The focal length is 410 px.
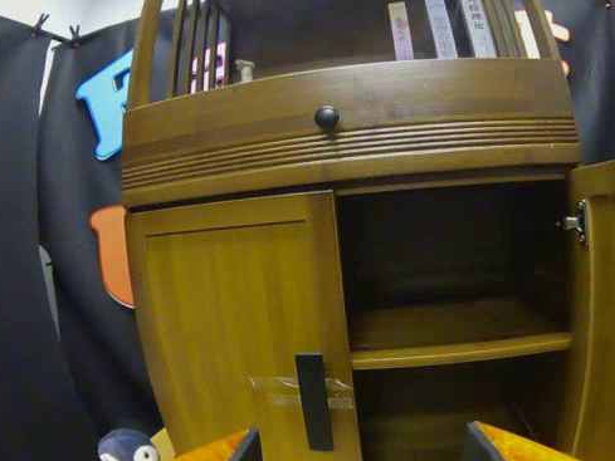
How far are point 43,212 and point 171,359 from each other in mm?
784

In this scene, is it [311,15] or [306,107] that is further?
[311,15]

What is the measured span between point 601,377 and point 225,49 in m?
0.916

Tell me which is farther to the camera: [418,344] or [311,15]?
[311,15]

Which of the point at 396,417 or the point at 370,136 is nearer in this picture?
the point at 370,136

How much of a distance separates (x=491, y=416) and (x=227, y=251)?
61.5 cm

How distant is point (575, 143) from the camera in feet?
1.134

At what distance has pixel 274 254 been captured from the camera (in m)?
0.426

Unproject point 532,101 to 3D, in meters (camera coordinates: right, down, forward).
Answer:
(0.232, -0.162, 0.359)

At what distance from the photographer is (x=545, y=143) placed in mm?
355

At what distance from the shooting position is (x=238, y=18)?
77.2 centimetres

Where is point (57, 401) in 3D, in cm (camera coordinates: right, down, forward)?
(-67.7, 47.8, 81.5)

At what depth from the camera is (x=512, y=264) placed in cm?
66.5

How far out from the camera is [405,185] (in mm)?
396

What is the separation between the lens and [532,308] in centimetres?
52.6

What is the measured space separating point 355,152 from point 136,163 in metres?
0.267

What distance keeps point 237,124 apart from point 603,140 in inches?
35.63

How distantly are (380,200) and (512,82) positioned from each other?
0.425 meters

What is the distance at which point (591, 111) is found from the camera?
0.798m

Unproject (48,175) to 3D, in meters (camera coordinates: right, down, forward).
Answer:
(-0.732, -0.185, 0.953)

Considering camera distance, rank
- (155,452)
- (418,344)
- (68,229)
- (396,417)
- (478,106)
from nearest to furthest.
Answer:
(478,106) < (418,344) < (155,452) < (396,417) < (68,229)

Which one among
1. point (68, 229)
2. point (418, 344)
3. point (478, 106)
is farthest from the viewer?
point (68, 229)

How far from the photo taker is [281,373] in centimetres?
42.8
